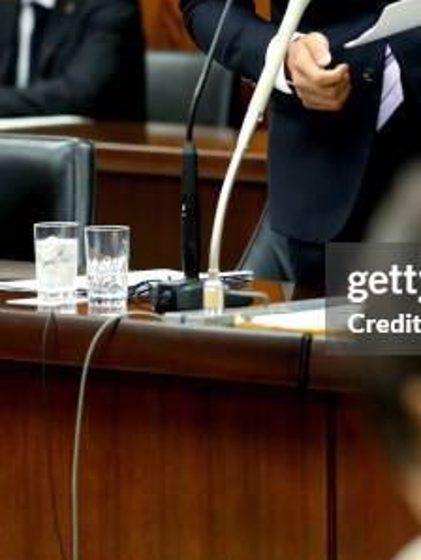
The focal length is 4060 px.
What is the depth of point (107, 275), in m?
5.27
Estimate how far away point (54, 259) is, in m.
5.39
